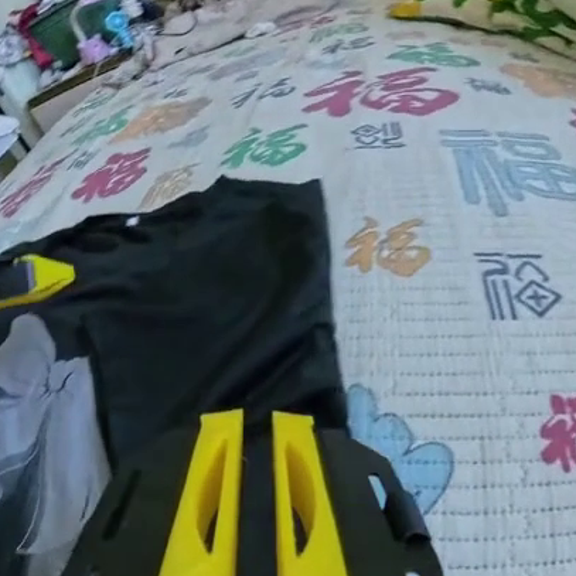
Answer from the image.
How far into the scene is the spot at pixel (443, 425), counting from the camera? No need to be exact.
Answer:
Somewhere near 22 centimetres.
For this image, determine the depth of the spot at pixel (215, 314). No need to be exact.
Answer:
It's roughly 32 centimetres from the lens.
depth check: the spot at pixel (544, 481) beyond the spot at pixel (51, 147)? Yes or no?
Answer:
No
